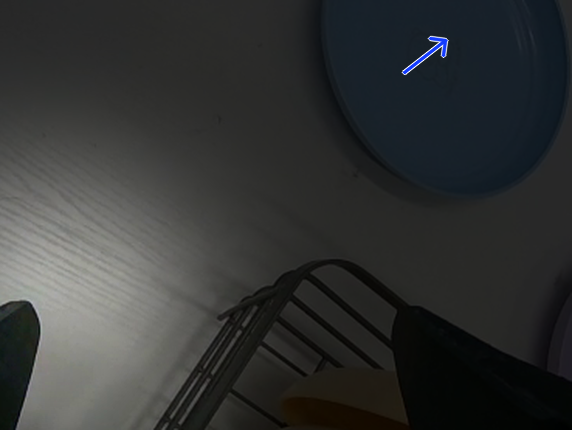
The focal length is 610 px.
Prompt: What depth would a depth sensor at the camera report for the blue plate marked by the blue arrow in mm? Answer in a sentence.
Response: Its depth is about 411 mm.

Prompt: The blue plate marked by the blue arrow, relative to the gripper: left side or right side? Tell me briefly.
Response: Going by the photo, right.

